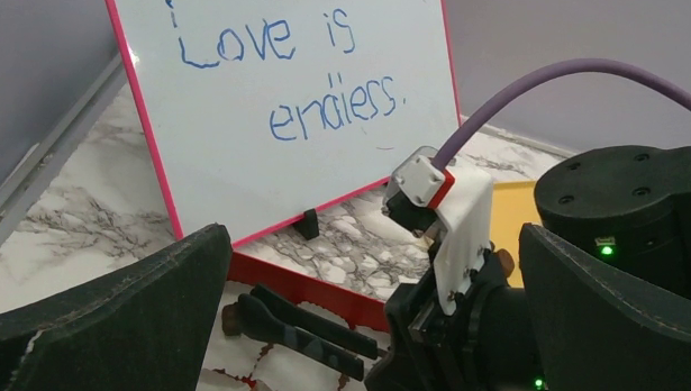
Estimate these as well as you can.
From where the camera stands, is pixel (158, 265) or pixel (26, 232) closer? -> For pixel (158, 265) versus pixel (26, 232), closer to the camera is pixel (158, 265).
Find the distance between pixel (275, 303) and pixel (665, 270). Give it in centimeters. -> Straight-line distance, pixel (275, 303) to pixel (665, 270): 28.8 centimeters.
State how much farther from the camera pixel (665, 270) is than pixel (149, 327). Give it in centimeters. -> Relative to the camera, pixel (665, 270) is deeper than pixel (149, 327) by 6.3 centimeters.
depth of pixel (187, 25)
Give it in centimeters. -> The image puts pixel (187, 25) at a depth of 43.5 centimeters.
